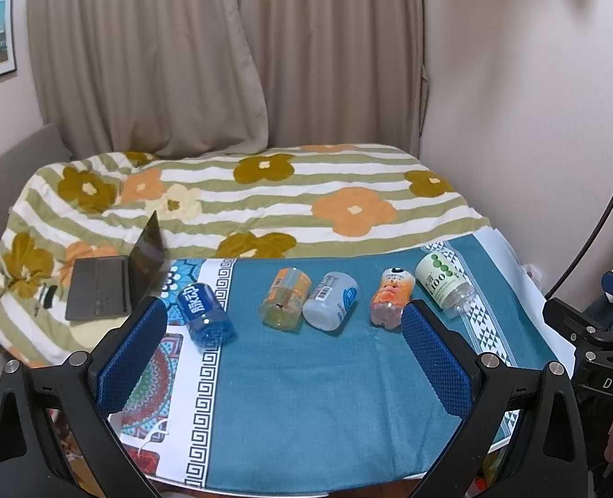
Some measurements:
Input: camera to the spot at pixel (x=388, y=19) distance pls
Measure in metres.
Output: Around 1.039 metres
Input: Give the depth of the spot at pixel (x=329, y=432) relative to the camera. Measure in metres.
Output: Around 0.291 metres
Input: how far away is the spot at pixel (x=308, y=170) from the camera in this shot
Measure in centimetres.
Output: Around 112.4 centimetres
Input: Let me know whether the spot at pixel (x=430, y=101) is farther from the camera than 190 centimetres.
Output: No
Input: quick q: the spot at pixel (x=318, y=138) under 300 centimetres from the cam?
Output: Yes
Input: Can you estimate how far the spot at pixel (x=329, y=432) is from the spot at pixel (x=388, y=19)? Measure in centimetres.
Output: Around 163.7 centimetres
